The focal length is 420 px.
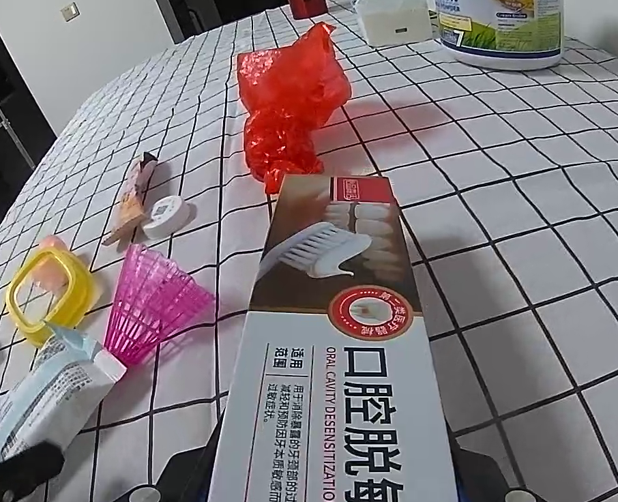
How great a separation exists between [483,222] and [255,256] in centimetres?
13.6

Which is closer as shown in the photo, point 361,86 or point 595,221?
point 595,221

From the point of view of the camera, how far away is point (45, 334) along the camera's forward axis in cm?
24.5

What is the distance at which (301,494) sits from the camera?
3.04 inches

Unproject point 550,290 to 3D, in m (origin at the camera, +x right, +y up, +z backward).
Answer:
(0.118, -0.015, -0.181)

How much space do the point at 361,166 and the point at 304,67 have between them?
3.29 inches

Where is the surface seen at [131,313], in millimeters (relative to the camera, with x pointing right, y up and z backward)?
(-97, -31, -213)

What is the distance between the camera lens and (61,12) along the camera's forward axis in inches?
67.87

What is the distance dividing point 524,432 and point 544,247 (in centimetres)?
10.6

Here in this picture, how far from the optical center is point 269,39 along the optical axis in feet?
2.23

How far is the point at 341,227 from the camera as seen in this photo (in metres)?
0.16

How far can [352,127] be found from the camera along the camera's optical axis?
345 millimetres

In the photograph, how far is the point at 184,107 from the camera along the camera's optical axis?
20.37 inches

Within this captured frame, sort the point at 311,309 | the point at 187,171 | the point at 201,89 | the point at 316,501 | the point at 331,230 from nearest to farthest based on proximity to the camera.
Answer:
1. the point at 316,501
2. the point at 311,309
3. the point at 331,230
4. the point at 187,171
5. the point at 201,89

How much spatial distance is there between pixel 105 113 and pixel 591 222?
74.3 centimetres

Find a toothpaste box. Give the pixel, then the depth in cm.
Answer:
(337, 437), 8.8 cm

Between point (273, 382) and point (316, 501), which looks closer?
point (316, 501)

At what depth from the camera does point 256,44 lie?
68.2 centimetres
